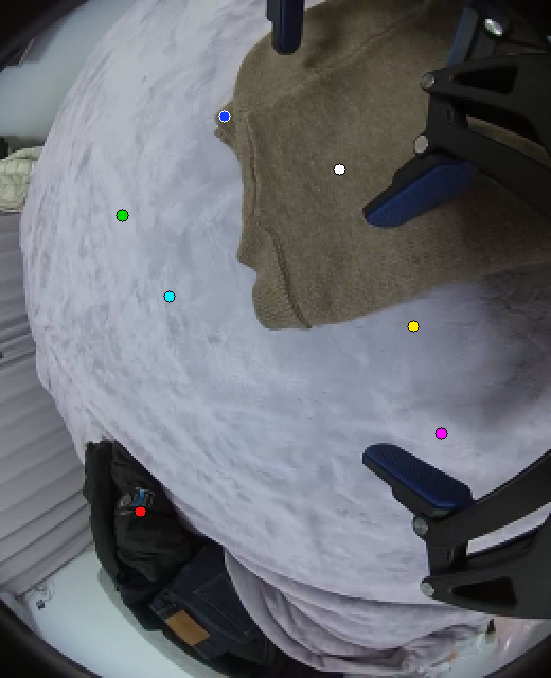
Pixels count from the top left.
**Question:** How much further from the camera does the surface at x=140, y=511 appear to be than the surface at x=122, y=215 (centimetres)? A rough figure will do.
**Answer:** 11

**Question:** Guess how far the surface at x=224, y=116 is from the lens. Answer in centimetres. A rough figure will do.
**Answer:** 14

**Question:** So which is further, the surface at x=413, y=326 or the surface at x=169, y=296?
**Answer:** surface at x=169, y=296

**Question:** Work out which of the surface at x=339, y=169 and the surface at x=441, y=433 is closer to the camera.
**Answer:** surface at x=339, y=169

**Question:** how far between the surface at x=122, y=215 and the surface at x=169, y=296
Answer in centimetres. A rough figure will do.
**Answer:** 14

